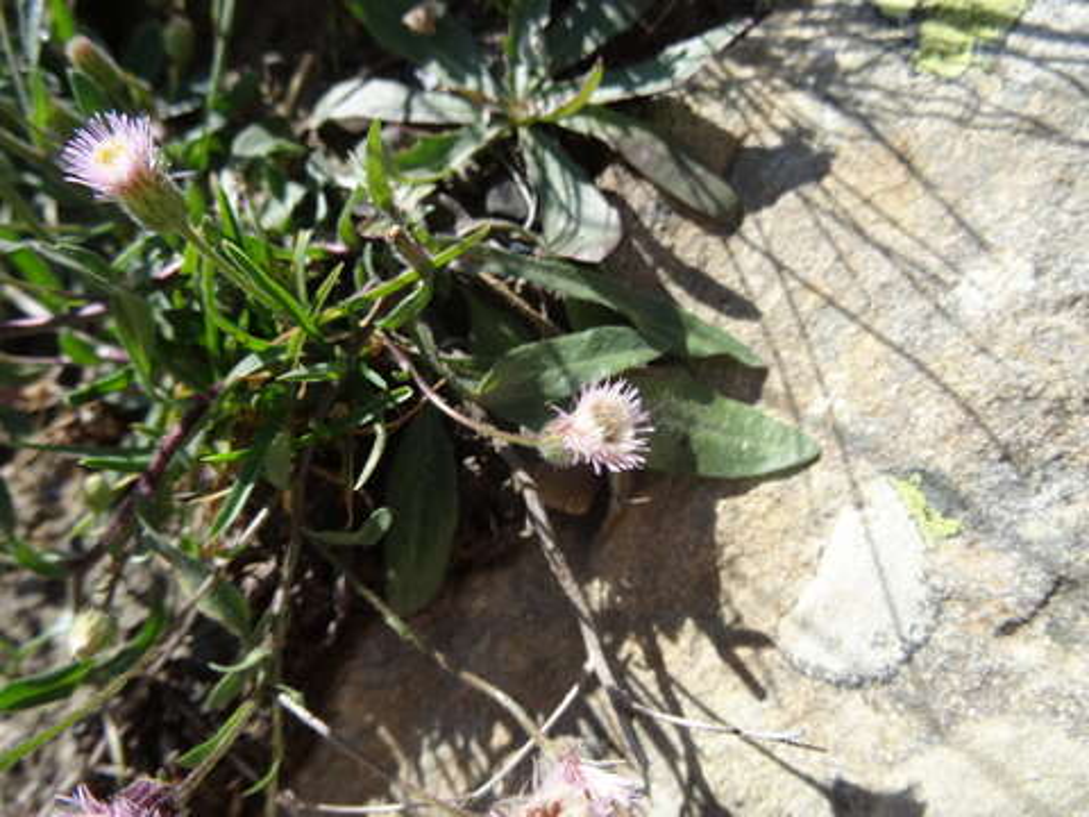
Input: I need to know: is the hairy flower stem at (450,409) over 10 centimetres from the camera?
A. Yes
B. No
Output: A.
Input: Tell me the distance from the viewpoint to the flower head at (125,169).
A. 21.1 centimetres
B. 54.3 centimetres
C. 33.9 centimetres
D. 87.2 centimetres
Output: A.
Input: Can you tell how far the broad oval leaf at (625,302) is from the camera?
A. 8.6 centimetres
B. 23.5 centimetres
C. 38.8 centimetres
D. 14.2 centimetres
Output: B.
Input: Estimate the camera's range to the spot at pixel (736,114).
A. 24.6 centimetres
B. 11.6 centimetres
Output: A.
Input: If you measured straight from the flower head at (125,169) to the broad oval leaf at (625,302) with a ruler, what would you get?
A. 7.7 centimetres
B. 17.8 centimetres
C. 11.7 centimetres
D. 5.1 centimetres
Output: A.
